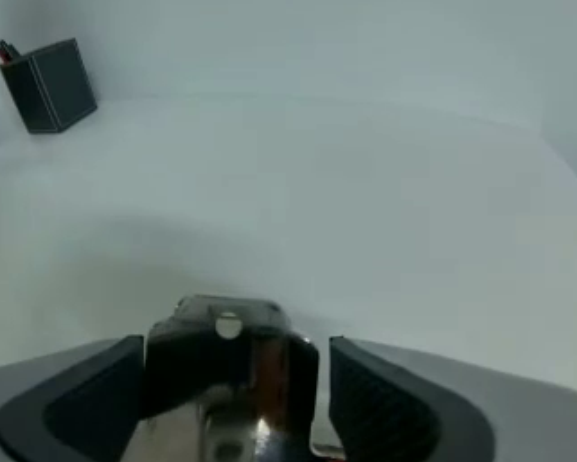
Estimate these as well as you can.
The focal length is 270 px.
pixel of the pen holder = 53,85
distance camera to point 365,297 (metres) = 0.16
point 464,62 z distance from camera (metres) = 0.28
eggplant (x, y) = can't see any eggplant
